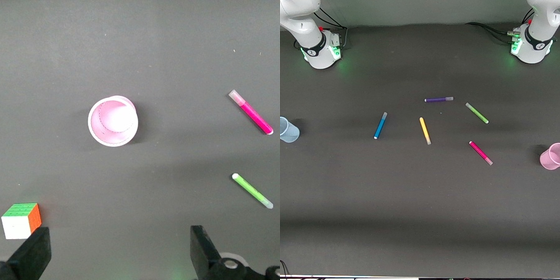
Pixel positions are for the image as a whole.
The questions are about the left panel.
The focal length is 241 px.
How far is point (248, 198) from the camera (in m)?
0.583
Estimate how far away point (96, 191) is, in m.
0.581
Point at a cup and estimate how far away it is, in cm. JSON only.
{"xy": [113, 121], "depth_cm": 52.6}
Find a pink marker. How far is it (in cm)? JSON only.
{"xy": [252, 111], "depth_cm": 51.4}
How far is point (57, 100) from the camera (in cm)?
51.7
